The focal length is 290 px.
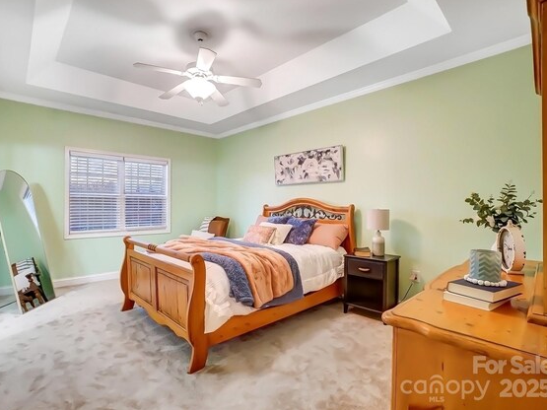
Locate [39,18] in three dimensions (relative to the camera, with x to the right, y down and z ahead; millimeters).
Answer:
(-1976, -1577, 2368)

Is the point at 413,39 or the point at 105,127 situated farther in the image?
the point at 105,127

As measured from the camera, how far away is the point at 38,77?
339cm

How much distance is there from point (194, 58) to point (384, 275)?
3305 millimetres

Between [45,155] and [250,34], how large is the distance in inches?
131

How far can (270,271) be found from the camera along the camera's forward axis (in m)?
2.64

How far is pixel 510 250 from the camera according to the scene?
5.21 feet

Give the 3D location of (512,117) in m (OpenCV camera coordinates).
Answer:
(2.15, -0.78, 2.74)

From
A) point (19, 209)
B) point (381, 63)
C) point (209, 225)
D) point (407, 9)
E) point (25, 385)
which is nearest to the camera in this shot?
point (25, 385)

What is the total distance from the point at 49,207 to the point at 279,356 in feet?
12.6

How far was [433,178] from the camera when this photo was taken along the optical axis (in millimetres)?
3204

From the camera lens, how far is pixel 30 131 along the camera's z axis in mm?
3869

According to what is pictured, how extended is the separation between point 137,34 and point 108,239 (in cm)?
310

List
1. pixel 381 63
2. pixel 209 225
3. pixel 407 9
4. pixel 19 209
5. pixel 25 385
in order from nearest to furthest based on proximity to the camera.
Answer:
pixel 25 385, pixel 407 9, pixel 381 63, pixel 19 209, pixel 209 225

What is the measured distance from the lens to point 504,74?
2791mm

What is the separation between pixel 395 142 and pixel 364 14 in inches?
55.3

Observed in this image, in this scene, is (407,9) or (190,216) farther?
(190,216)

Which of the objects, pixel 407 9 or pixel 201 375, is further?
pixel 407 9

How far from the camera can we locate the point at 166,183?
5269 millimetres

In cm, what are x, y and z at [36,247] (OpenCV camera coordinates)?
(-311, 57, 368)

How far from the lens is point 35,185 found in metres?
3.91

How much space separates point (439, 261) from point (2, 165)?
5.46m

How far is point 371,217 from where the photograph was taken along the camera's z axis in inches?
131
